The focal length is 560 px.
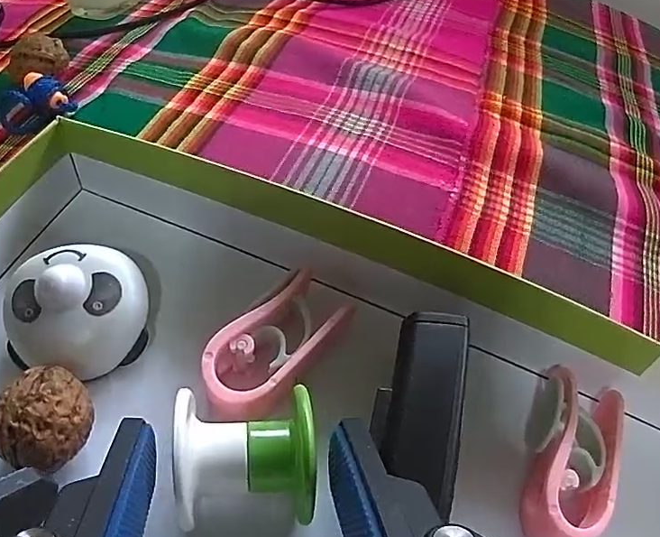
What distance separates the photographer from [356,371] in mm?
157

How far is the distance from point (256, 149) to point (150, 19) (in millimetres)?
134

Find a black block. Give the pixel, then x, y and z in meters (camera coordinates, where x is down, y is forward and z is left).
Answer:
[428,391], at (0.028, 0.127, -0.024)

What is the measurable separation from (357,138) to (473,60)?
0.10 meters

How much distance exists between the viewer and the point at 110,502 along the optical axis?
83 millimetres

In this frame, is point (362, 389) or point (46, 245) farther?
point (46, 245)

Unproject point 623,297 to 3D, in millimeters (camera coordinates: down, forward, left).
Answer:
(9, 186, -110)

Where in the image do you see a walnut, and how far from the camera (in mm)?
(41, 429), 117 mm

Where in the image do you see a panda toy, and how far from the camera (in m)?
(75,307), 0.141 m

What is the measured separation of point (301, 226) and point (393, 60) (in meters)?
0.15

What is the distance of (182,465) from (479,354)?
96 mm

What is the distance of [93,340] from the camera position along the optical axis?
0.14 metres

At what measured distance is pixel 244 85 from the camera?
0.791 feet

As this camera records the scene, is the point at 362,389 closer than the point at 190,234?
Yes

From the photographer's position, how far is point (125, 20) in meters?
0.28

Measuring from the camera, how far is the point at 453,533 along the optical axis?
0.263ft

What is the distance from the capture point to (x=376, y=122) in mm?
230

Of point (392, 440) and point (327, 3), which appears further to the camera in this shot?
point (327, 3)

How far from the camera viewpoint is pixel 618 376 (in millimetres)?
144

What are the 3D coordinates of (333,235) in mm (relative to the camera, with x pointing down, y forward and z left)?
(-9, 156, -1)
